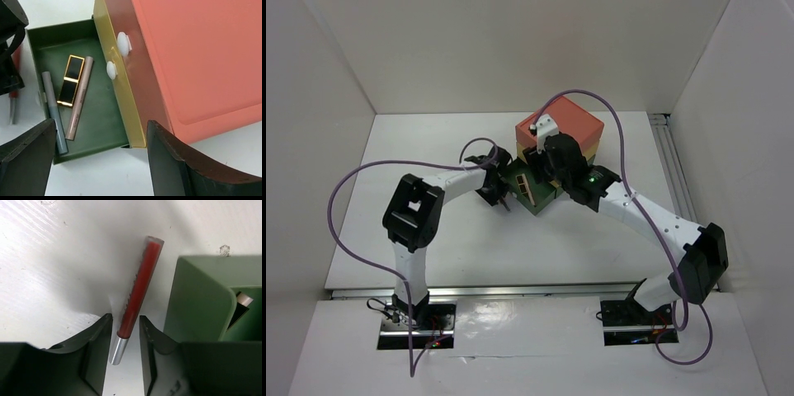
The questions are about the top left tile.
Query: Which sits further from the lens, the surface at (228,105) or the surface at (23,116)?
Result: The surface at (23,116)
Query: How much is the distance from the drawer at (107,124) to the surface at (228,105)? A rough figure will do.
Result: 0.22 metres
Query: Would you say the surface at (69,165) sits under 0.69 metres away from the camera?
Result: Yes
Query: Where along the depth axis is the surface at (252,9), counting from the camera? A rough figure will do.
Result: 0.21 metres
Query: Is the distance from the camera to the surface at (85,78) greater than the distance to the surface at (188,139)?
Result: Yes
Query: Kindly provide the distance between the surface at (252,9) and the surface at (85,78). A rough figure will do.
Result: 0.24 metres
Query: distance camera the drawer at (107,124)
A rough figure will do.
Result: 0.38 metres
